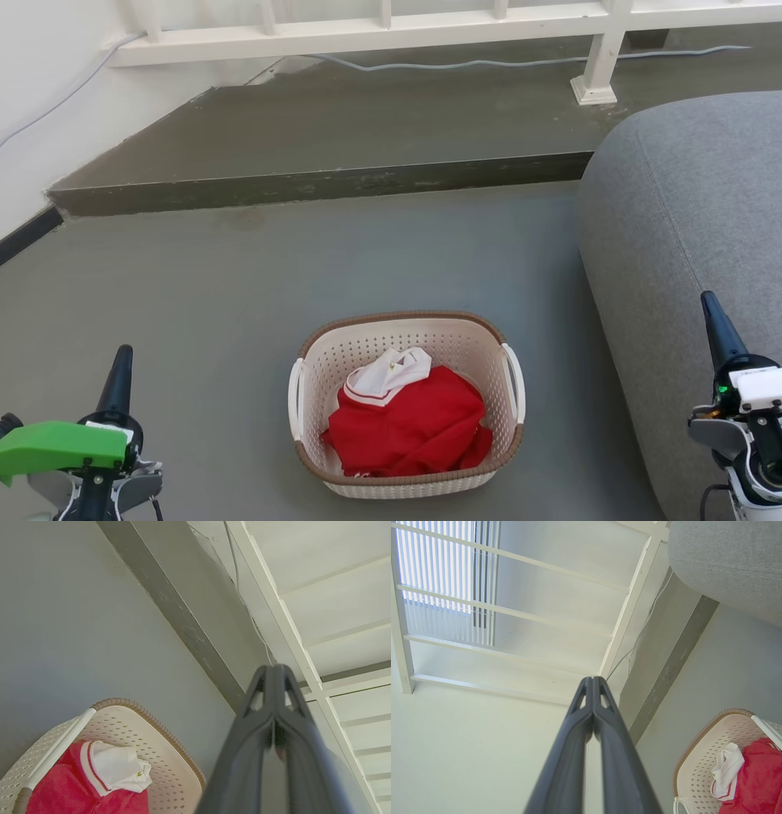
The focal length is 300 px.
pixel (228,660) to the basket at (167,776) dist ... 0.394 m
line length pixel (139,769) to pixel (345,701) ... 0.898 m
depth reading for the basket at (167,776) ... 0.543 m
pixel (11,590) distance to camera ... 0.511 m
depth to pixel (346,533) ... 0.810 m
depth reading for pixel (35,712) ... 0.498 m
